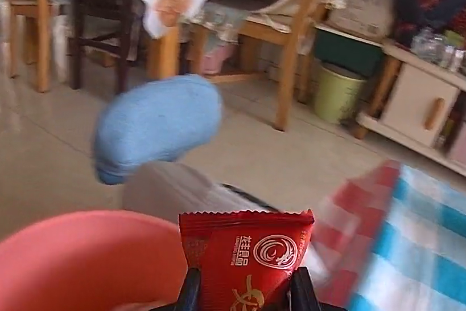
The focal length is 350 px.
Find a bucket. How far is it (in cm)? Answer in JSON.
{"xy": [336, 87], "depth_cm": 144.0}
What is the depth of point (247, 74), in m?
1.749
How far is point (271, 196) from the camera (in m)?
1.108
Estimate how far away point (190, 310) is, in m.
0.095
